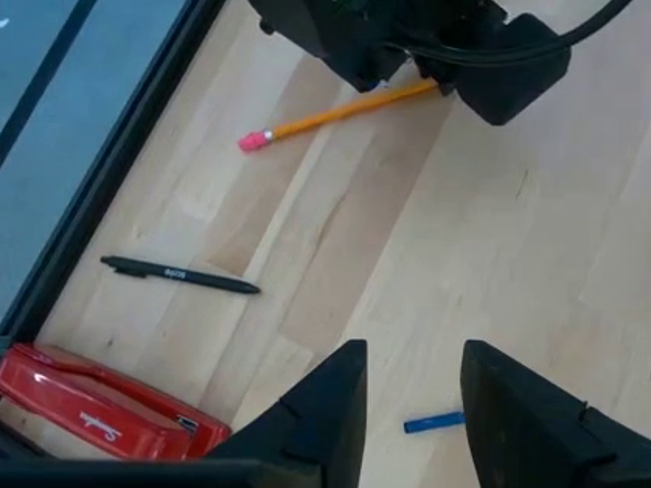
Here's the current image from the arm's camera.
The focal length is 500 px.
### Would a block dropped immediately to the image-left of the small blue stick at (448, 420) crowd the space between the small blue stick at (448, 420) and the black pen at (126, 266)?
Yes

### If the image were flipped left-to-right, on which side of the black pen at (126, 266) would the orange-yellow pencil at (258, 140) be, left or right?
Left

